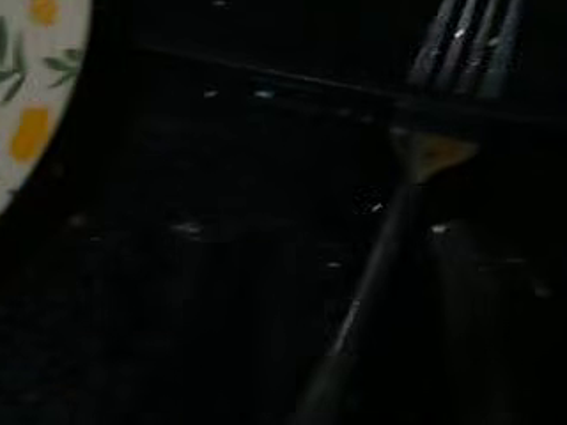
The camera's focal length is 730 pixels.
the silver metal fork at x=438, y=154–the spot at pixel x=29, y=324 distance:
10.9 cm
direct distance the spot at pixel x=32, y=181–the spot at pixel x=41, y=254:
2.3 cm
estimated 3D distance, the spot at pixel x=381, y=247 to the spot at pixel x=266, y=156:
4.0 cm
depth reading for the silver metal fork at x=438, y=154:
18.3 cm
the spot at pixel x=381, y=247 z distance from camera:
17.3 cm
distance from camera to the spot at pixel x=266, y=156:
19.0 cm
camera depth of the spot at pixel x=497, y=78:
19.1 cm
